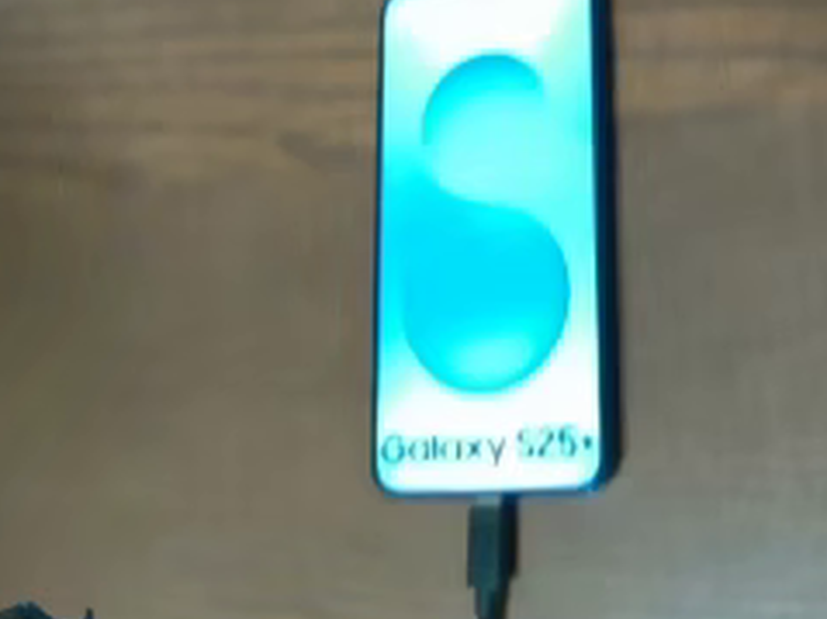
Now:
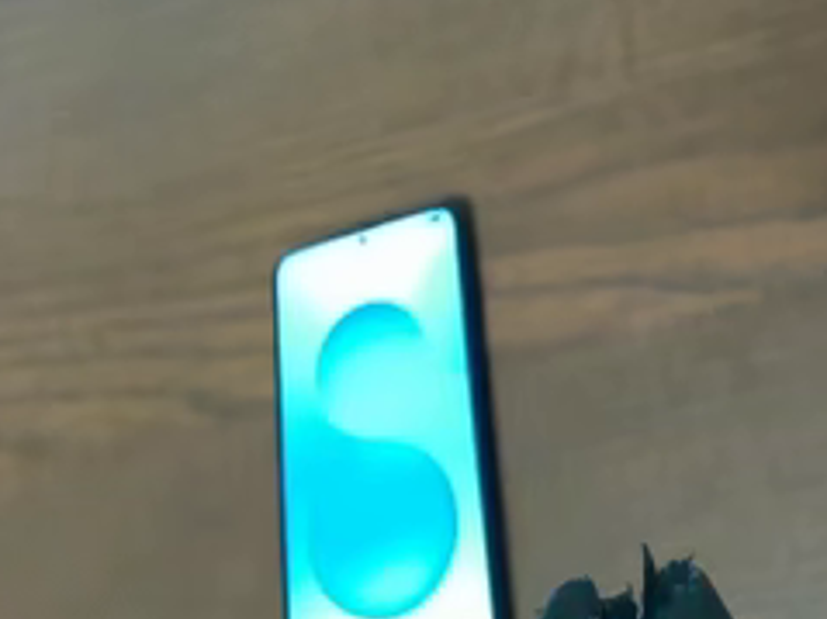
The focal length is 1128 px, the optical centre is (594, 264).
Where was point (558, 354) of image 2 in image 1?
[695, 126]
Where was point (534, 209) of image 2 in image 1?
out of view
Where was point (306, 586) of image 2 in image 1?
[397, 350]
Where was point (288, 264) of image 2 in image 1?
[399, 1]
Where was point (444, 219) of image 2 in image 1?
out of view
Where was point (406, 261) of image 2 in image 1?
[531, 9]
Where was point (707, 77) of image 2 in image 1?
out of view
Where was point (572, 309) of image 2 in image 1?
[717, 79]
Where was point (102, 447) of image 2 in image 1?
[187, 186]
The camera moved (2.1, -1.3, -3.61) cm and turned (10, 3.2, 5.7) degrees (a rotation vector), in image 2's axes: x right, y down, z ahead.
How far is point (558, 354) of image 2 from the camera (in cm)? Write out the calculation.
Match in image 1: (695, 126)
Lens distortion: small
Without the rotation = (695, 126) rotated by (-10, -3.2, -5.7) degrees = (627, 317)
Shift in x = 627 - 558 = 69 px
Pixels from centre = 627 - 594 = 33 px
Depth = (focal length × move right - pixels from centre × move ahead) / shift = (1128 × 2.1 - 33 × (-3.61)) / 69 = (2368.8 - (-119.13)) / 69 = 2487.93 / 69 = 36.1 cm
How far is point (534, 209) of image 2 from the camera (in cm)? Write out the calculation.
Match in image 1: out of view, so can't triangulate
Depth by eye ≈ 37.5 cm
